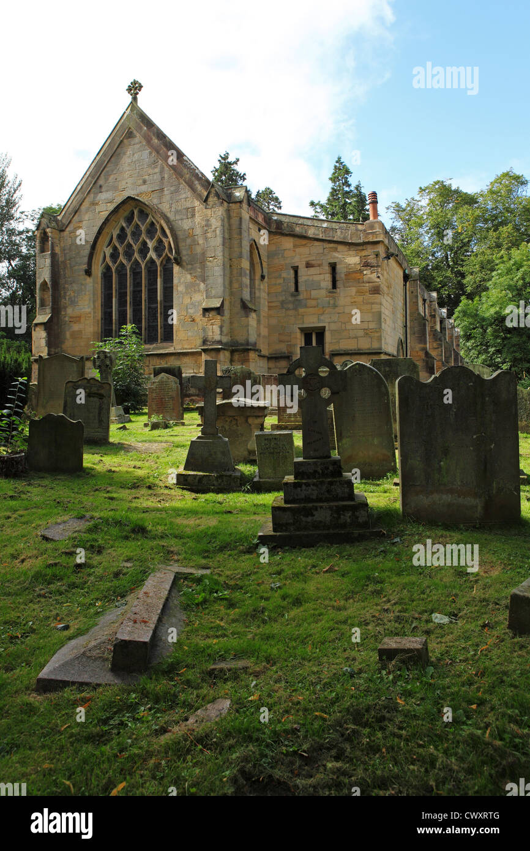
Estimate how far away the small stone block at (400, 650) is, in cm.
311.1
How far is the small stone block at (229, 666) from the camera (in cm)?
320.3
